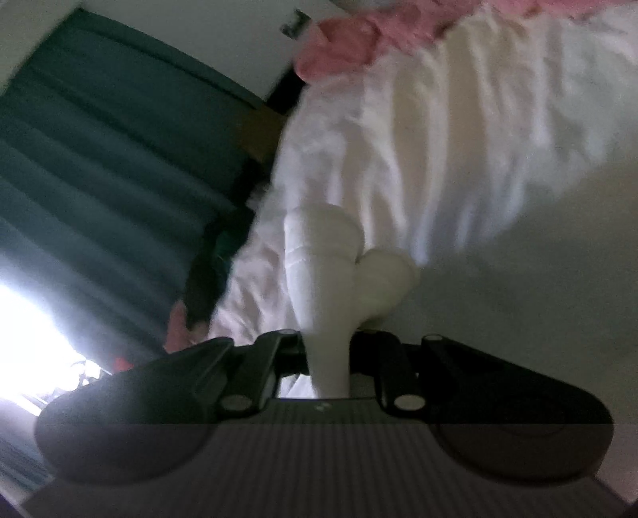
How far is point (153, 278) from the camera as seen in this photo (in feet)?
4.323

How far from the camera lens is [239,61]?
1.347 m

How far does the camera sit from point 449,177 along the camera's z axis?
227mm

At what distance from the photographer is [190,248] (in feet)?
4.635

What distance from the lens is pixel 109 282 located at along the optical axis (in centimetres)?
120.3

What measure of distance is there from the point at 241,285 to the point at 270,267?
0.078m

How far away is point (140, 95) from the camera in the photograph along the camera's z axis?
124.5 centimetres

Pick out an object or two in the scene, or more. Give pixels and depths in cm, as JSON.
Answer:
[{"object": "pink cloth", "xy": [359, 36], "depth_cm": 47.1}]

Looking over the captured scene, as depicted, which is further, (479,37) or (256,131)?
(256,131)

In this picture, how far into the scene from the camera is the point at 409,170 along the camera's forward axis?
275mm

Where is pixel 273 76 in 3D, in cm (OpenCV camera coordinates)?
(-28.4, -99.0, 141.1)

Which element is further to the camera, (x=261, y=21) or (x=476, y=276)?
(x=261, y=21)

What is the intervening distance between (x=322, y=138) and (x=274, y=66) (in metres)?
1.213

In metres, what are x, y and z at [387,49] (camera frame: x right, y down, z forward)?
(0.116, -0.381, 0.444)

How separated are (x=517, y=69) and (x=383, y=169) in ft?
0.605

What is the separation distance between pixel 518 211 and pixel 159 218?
5.017 feet

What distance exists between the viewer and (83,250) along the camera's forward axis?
113.5 centimetres

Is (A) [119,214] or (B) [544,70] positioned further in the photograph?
(A) [119,214]
